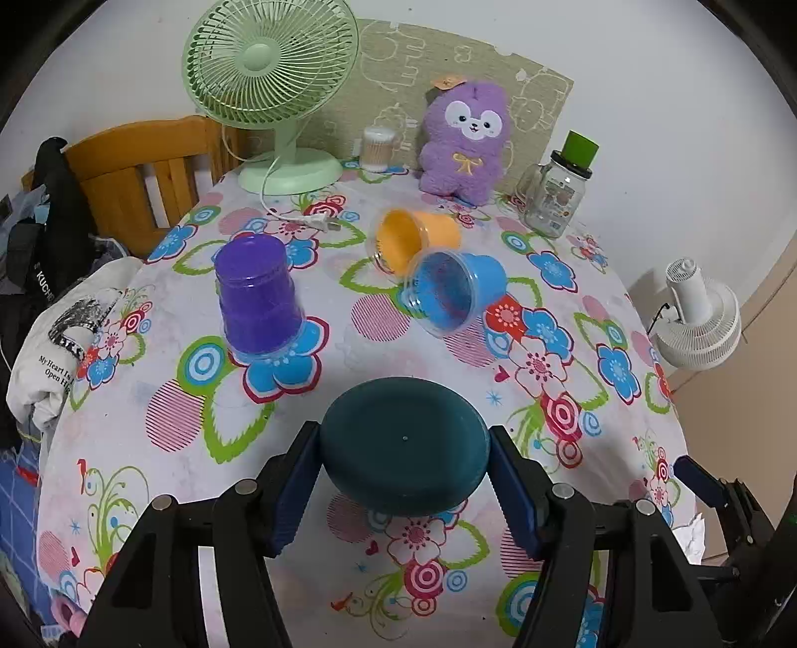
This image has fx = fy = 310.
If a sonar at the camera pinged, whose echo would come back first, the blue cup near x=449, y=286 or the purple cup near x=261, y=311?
the purple cup
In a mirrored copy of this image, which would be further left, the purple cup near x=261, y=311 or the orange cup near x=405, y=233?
the orange cup
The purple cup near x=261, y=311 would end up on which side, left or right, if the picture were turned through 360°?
left
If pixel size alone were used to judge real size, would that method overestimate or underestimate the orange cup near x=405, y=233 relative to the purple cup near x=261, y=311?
underestimate
